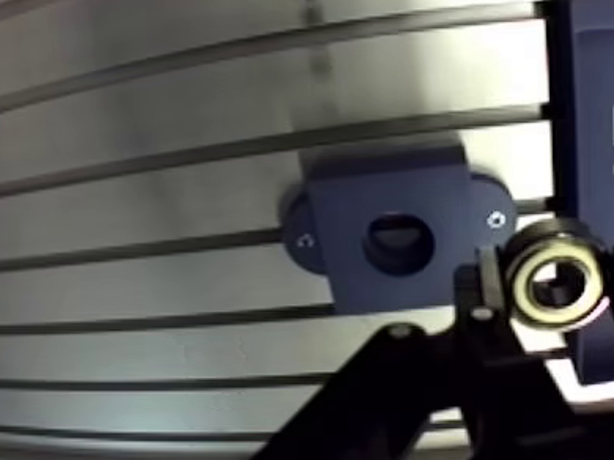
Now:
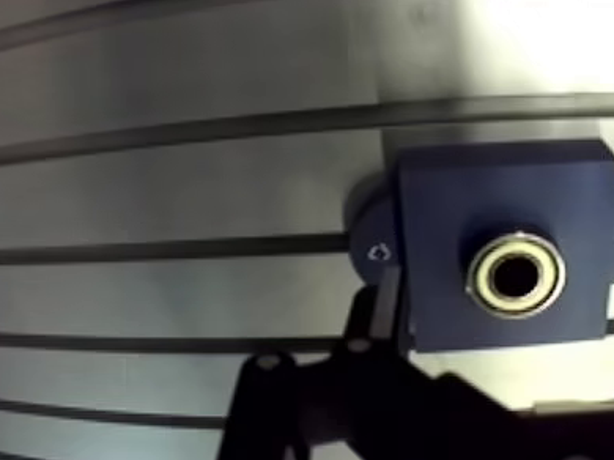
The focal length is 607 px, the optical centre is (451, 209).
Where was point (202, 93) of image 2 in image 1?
[169, 132]
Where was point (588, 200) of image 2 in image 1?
[449, 195]
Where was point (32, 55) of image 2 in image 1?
[41, 110]
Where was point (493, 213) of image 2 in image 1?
[383, 208]
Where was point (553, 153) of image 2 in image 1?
[421, 161]
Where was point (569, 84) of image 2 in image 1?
[434, 106]
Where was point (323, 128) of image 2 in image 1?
[258, 152]
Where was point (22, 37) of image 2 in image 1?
[32, 95]
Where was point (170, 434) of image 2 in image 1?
[166, 396]
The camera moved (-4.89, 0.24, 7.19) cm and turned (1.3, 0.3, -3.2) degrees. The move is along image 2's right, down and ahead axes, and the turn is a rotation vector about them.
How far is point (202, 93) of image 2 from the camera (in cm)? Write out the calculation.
Match in image 1: (169, 132)
Lens distortion: too large to triangulate
Estimated depth ≈ 20.6 cm
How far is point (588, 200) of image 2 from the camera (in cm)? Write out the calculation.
Match in image 1: (449, 195)
Lens distortion: small
Corrected for the turn = (449, 195) rotated by (-1.3, -0.3, 3.2) degrees = (446, 209)
Disparity in x = 446 − 588 = -142 px
Pixels from centre = 446 − 451 = -5 px
Depth = (focal length × move right − pixels from centre × move ahead) ÷ disparity = (607 × (-4.89) − (-5) × 7.19) ÷ (-142) = (-2968.23 − (-35.95)) ÷ (-142) = -2932.28 ÷ (-142) = 20.6 cm
